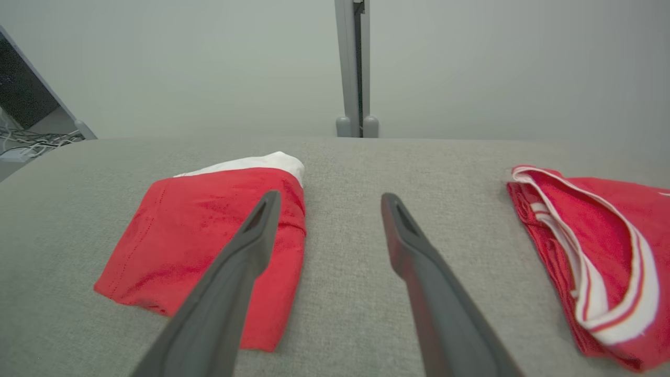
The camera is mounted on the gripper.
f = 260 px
1. Quick one: depth of the surface at (x=62, y=198) in meters? Round it.
approx. 0.34 m
2. the depth at the surface at (x=604, y=225) in meters? Round it.
approx. 0.20 m
3. Estimate the distance between the camera and the surface at (x=360, y=283). (Unit: meters) Round it.
approx. 0.21 m
